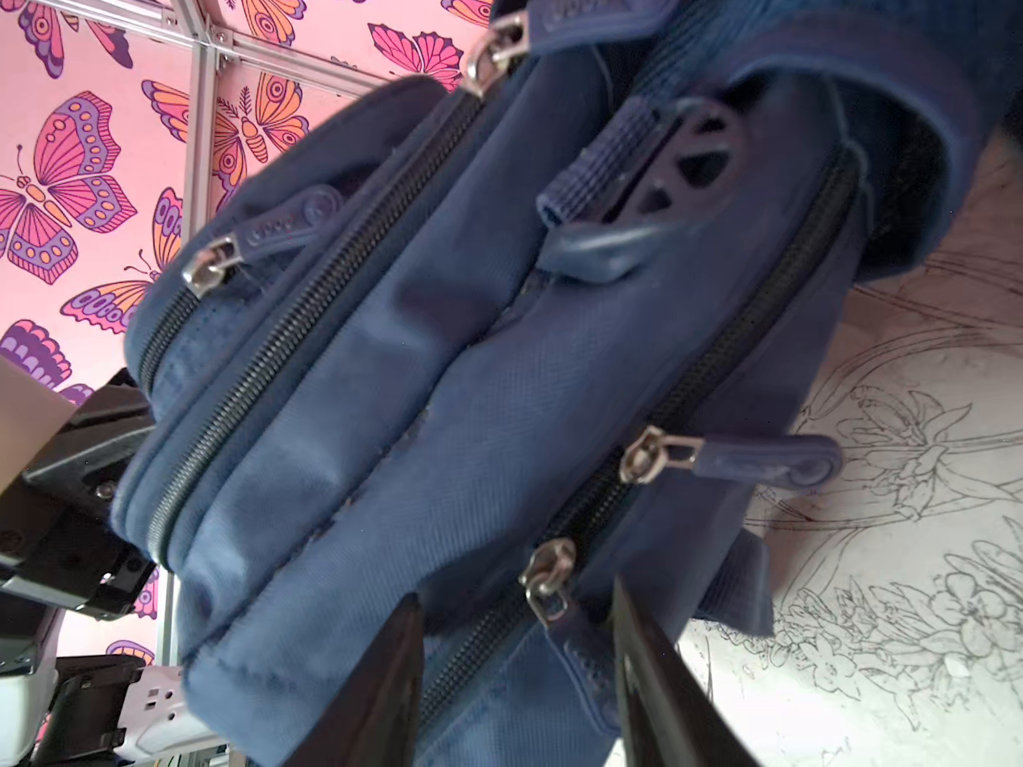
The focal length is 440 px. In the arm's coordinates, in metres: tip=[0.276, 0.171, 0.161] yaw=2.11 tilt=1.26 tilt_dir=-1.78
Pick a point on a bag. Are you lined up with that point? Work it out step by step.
Bag: pixel (442, 379)
Where the gripper would land if lowered vertically: (682, 593)
Gap right in the picture ~ 0.001 m
Gap up in the picture ~ 0.047 m
Picture right, in the arm's axes = (cos(yaw), sin(yaw)) = (cos(2.11), sin(2.11)) = (-0.513, 0.858)
Picture up, in the arm's axes = (-sin(yaw), cos(yaw)) = (-0.858, -0.513)
Move = gap right * picture right + gap up * picture up = 0.001 * (-0.513, 0.858) + 0.047 * (-0.858, -0.513) = (-0.041, -0.023) m
New position = tip + move = (0.276, 0.171) + (-0.041, -0.023) = (0.235, 0.148) m
Length of the move = sqrt((-0.041)**2 + (-0.023)**2) = 0.047 m
Lined up (within 0.02 m)? 0.047 >= 0.02, so no
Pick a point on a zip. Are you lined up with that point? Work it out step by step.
Zip: pixel (490, 63)
Where the gripper would land if lowered vertically: (682, 593)
Gap right in the picture ~ 0.010 m, ignoring height (the point only appears left of the landing spot because of the viewpoint)
Gap up in the picture ~ 0.123 m
Picture right, in the arm's axes = (cos(yaw), sin(yaw)) = (cos(2.11), sin(2.11)) = (-0.513, 0.858)
Picture up, in the arm's axes = (-sin(yaw), cos(yaw)) = (-0.858, -0.513)
Move = gap right * picture right + gap up * picture up = 0.010 * (-0.513, 0.858) + 0.123 * (-0.858, -0.513) = (-0.111, -0.055) m
New position = tip + move = (0.276, 0.171) + (-0.111, -0.055) = (0.165, 0.116) m
Length of the move = sqrt((-0.111)**2 + (-0.055)**2) = 0.124 m
Lined up (within 0.02 m)? 0.124 >= 0.02, so no
